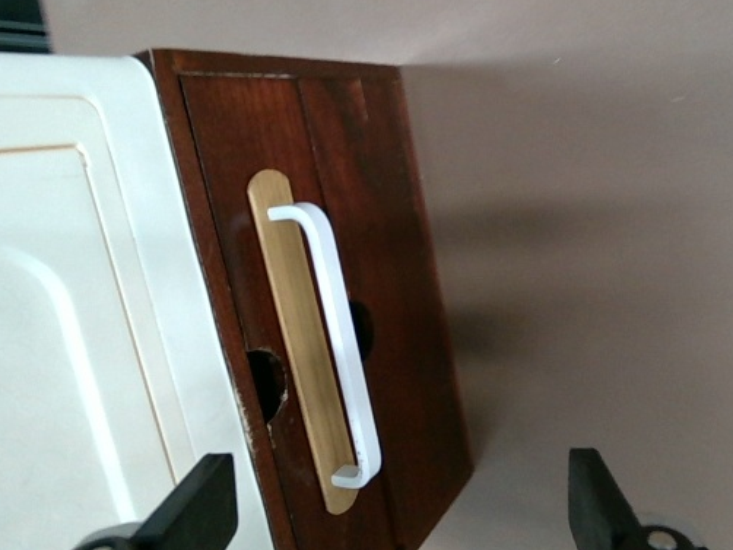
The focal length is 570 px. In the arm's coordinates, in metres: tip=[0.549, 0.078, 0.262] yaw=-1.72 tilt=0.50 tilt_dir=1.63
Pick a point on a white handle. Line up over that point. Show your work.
White handle: pixel (308, 215)
Spot straight below the gripper: (602, 236)
Gap right in the image ≈ -0.120 m
Gap up in the image ≈ 0.033 m
Image right, in the arm's axes = (cos(yaw), sin(yaw)) = (cos(-1.72), sin(-1.72)) = (-0.149, -0.989)
Image up, in the arm's axes = (-sin(yaw), cos(yaw)) = (0.989, -0.149)
Move = gap right * image right + gap up * image up = -0.120 * (-0.149, -0.989) + 0.033 * (0.989, -0.149) = (0.051, 0.114) m
Goal = tip + move = (0.549, 0.078) + (0.051, 0.114) = (0.600, 0.192) m
Length of the move = sqrt(0.051^2 + 0.114^2) = 0.125 m
Lined up to begin with (within 0.02 m)? 0.125 >= 0.02, so no
